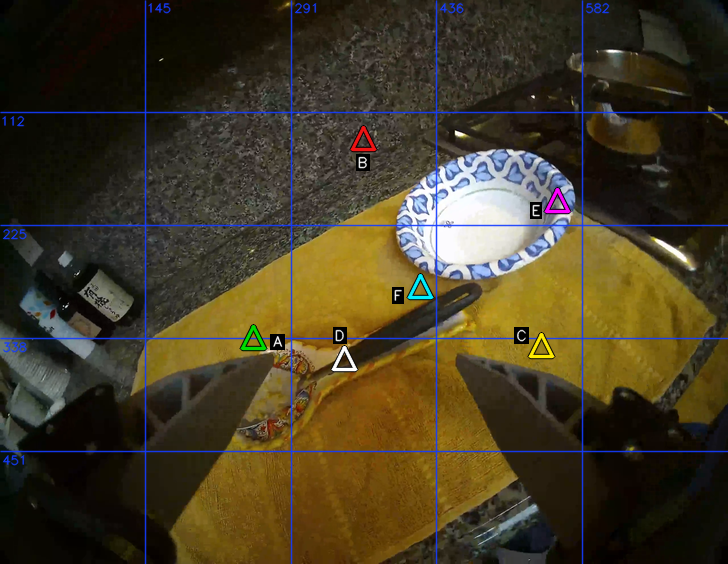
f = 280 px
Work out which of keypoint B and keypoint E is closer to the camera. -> Between keypoint B and keypoint E, the one more in the foreground is keypoint E.
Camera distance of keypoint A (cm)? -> Measured from the camera, keypoint A is 34.7 cm away.
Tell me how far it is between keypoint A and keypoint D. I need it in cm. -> The segment joining keypoint A and keypoint D has a length of 16.0 cm.
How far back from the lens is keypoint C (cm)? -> Keypoint C has a depth from the camera of 20.8 cm.
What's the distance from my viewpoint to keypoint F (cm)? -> The depth at keypoint F is 29.9 cm.
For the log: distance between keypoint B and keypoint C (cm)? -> Going straight from keypoint B to keypoint C covers 52.6 cm.
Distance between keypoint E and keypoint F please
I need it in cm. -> The direct distance between keypoint E and keypoint F works out to 15.7 cm.
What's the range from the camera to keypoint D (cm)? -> The distance between the lens and keypoint D is 24.7 cm.
